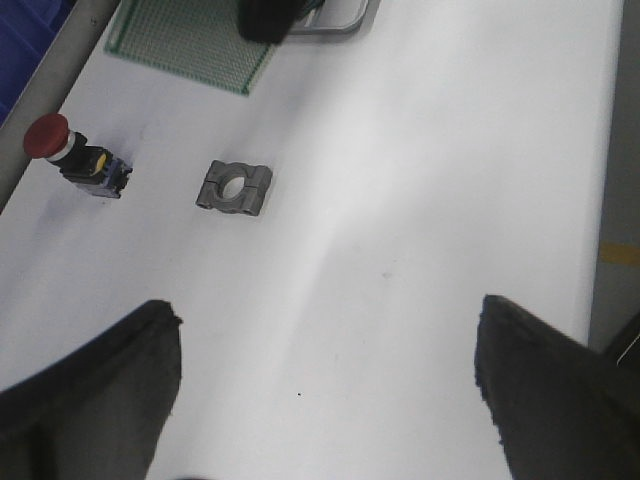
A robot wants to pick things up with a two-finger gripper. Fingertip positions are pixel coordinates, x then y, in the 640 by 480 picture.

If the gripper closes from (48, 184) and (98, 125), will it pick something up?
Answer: Yes

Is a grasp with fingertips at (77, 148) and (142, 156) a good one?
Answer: No

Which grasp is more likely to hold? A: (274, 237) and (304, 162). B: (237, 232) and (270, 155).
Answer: B

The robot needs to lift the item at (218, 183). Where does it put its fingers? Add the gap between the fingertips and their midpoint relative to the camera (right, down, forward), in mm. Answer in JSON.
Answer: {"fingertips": [[198, 185], [277, 195]], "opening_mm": 73, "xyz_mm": [-64, -21, 374]}

